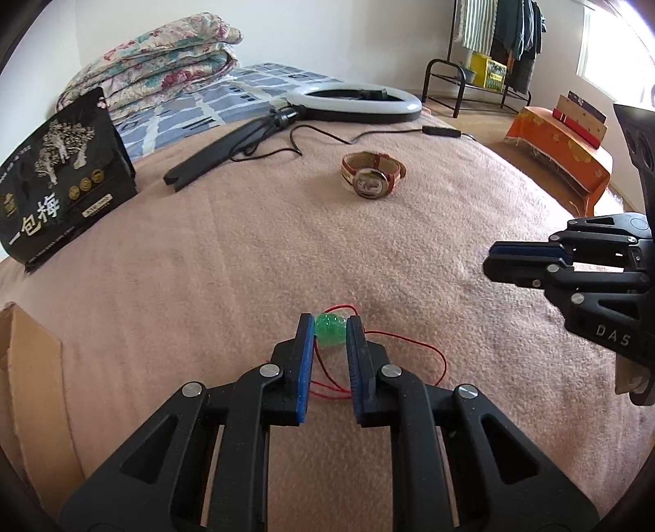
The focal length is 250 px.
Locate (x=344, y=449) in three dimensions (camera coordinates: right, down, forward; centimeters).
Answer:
(0.8, 9.4, 9.9)

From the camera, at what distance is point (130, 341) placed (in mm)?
127

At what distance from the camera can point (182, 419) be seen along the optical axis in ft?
0.17

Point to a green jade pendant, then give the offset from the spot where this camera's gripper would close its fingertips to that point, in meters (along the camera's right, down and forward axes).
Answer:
(330, 334), offset (0.001, 0.006, 0.002)

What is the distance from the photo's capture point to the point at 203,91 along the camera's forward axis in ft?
2.07

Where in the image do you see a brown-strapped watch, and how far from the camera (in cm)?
(373,174), 21.2 cm

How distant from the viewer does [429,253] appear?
0.18 meters

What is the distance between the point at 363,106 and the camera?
1.044 feet

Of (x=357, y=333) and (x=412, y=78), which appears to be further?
(x=412, y=78)

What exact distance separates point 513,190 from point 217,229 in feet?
1.07

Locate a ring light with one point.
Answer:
[354,100]

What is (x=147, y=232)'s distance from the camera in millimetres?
194

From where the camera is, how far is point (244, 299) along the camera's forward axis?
153 millimetres

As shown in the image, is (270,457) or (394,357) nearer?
(270,457)

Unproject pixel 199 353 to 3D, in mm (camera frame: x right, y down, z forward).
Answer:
(-77, 57, 129)

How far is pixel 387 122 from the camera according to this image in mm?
336

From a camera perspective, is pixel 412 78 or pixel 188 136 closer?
pixel 188 136

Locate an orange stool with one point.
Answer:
(561, 152)

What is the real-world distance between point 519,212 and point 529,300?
0.12 m

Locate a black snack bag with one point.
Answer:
(57, 180)

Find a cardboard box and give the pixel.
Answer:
(29, 389)

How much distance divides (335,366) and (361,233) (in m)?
0.10

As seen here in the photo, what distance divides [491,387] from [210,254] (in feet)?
0.70
